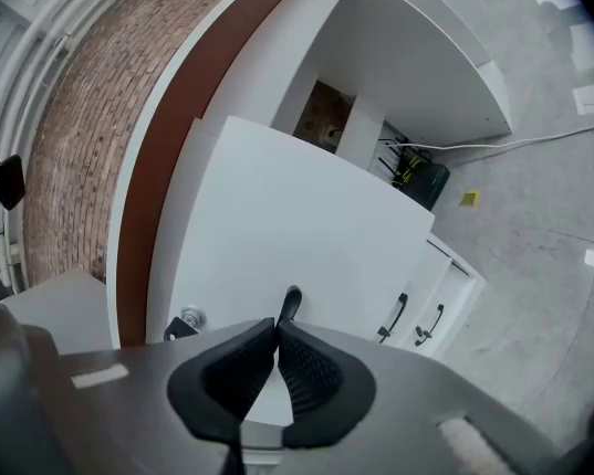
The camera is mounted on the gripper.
Compare the drawer at pixel (418, 294) with point (179, 211): which one is closer to the camera?
point (179, 211)
Where along the depth axis is point (170, 116), counting from the camera in millimetres?
100 mm
Tell me how far into the scene point (163, 249) sits, measured from the camera. I need it in millimetres.
153 mm
I'd like the distance from the camera to point (152, 309). I need it in millimetres.
161 mm
